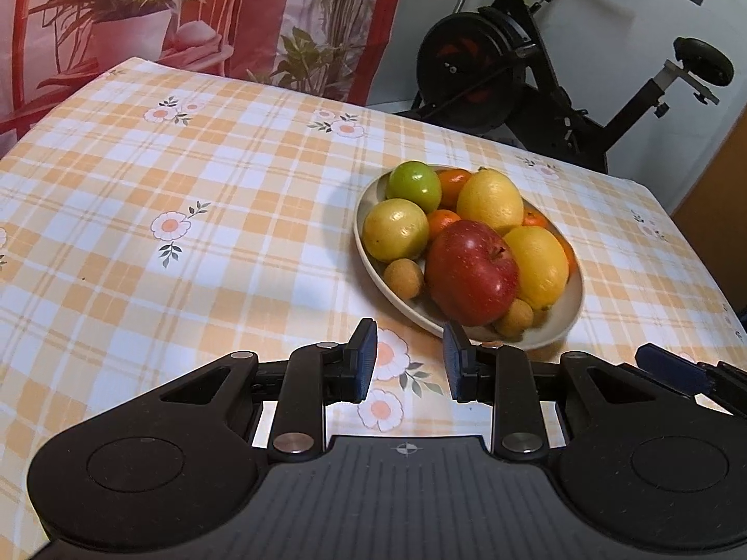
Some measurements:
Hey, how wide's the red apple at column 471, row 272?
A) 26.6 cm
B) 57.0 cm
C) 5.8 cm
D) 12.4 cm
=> C
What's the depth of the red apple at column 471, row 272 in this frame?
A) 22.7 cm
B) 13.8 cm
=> A
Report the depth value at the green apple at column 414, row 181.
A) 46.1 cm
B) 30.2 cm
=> B
